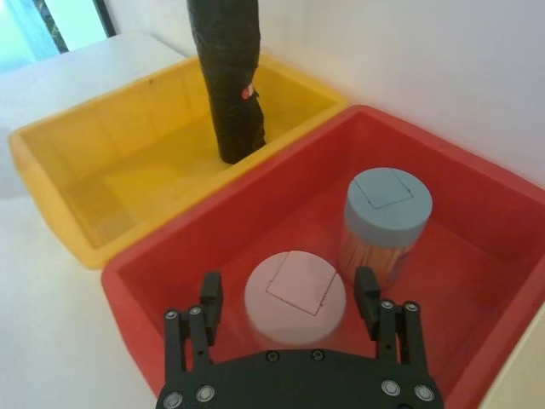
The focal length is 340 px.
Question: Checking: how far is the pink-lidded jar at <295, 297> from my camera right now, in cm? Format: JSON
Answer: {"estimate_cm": 16.1}

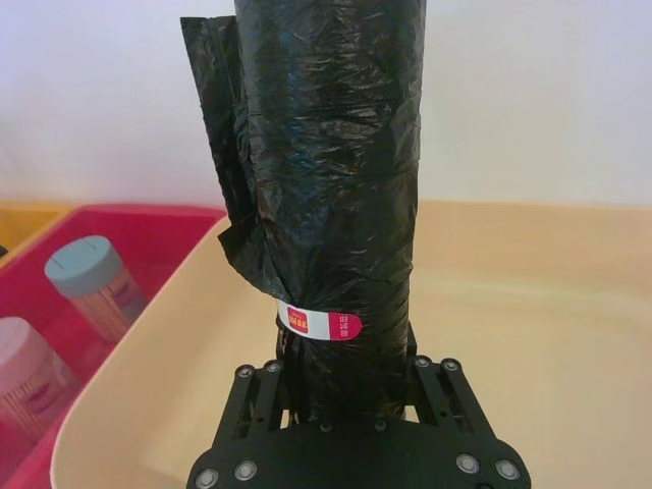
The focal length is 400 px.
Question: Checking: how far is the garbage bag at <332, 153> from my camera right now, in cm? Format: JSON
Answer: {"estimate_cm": 9.3}

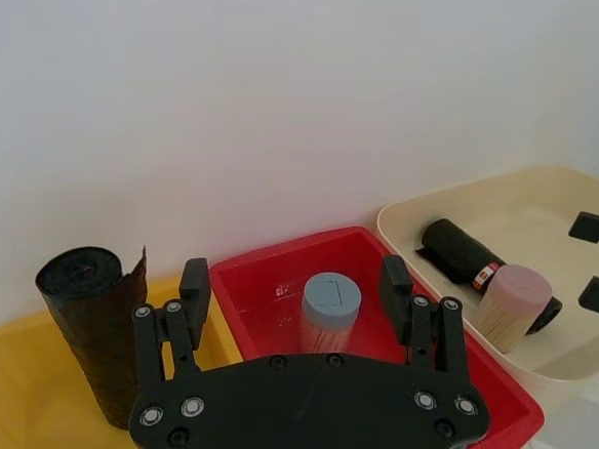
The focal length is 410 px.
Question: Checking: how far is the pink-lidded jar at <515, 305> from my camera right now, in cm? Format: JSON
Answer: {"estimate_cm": 39.3}

